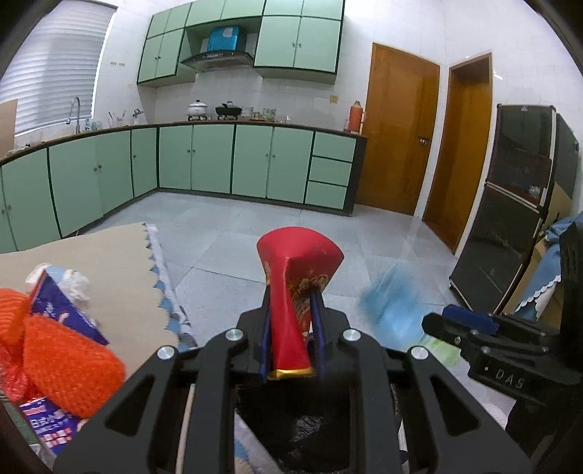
(1) Work out how far point [272, 220] is from the beige cloth at pixel [102, 263]. Reply in plain English. Write "skip" for anything that's not in the picture.
Solution: I'd say 1.58m.
